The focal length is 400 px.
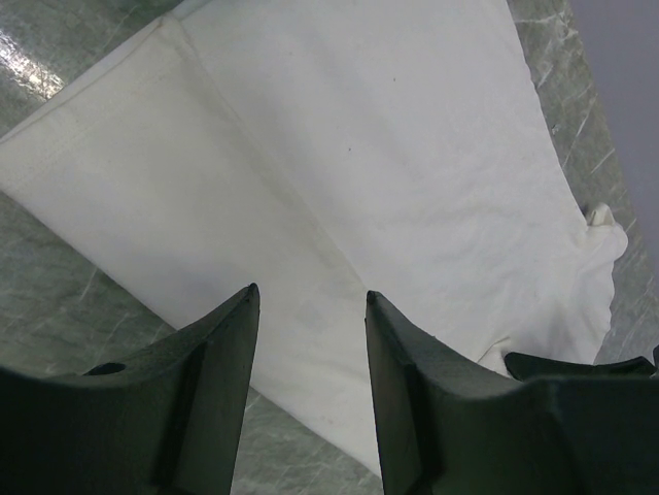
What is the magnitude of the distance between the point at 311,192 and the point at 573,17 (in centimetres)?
36.4

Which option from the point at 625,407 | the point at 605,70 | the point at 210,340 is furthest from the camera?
the point at 605,70

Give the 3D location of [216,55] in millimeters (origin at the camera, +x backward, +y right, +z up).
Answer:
(-229, -64, 111)

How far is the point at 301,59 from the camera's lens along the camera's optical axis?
0.26 meters

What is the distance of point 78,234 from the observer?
0.683 feet

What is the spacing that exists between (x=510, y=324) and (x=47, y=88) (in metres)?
0.46

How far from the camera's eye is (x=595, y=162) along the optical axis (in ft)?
1.65

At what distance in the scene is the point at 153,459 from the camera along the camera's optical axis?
66 millimetres

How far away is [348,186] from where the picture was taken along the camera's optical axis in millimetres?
297

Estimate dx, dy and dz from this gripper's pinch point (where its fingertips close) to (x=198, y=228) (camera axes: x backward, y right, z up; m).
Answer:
(-0.093, -0.072, 0.031)

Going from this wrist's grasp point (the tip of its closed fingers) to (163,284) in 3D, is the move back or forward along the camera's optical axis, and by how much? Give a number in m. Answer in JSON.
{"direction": "forward", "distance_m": 0.087}

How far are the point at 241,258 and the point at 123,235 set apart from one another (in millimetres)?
71

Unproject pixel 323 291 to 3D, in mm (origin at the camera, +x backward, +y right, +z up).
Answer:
(-303, -3, -31)

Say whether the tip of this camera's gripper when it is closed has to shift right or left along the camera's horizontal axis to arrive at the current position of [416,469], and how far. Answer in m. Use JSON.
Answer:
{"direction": "right", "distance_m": 0.021}

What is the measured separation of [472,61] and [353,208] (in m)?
0.17

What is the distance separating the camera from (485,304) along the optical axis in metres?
0.42

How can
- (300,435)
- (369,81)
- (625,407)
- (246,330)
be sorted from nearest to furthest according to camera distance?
1. (625,407)
2. (246,330)
3. (369,81)
4. (300,435)

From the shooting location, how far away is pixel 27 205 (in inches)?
7.63

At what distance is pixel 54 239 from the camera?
203 millimetres

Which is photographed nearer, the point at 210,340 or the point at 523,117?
the point at 210,340

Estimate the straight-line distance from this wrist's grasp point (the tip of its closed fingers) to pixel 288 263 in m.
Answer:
0.13

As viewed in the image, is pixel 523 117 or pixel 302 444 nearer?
pixel 302 444

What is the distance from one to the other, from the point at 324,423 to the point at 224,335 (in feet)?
0.84

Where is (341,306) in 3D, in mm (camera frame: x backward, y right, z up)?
(-315, 10, -44)

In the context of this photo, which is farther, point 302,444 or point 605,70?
point 605,70

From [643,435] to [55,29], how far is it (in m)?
0.25

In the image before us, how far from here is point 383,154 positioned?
31.0 cm
